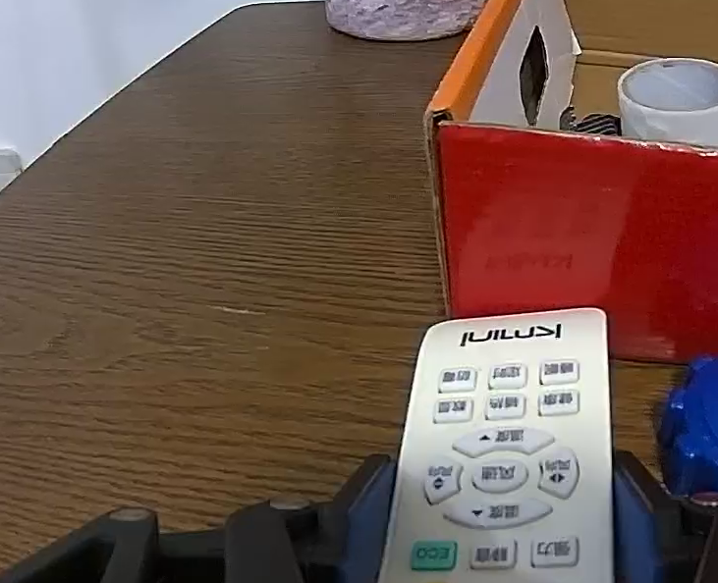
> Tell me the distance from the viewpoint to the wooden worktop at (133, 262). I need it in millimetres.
270 mm
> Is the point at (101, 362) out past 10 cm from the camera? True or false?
True
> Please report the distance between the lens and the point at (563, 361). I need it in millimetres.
160 mm
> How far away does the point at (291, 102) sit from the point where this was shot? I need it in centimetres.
36.5 cm
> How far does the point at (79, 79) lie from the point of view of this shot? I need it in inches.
26.5 in
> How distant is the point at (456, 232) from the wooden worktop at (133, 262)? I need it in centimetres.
14.0 cm
